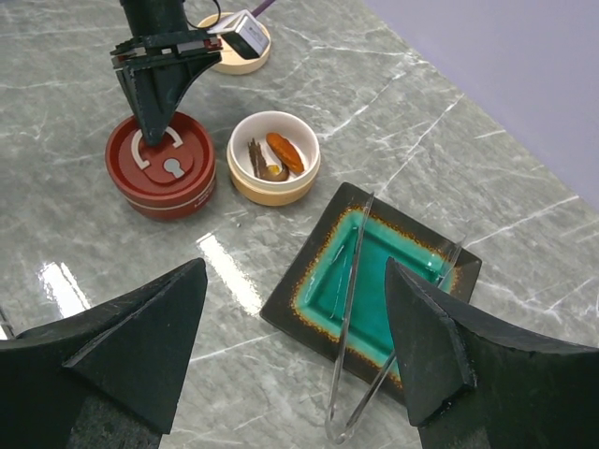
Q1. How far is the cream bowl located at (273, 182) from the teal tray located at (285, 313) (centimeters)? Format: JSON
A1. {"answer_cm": 14.9}

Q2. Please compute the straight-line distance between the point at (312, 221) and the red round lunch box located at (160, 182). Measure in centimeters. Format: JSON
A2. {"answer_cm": 18.9}

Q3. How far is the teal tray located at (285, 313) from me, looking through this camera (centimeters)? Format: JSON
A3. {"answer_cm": 40.1}

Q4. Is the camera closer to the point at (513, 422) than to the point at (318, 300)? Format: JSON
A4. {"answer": true}

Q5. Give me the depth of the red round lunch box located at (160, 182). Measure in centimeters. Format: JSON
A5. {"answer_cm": 39.9}

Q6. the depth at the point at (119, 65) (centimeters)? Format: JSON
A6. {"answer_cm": 36.4}

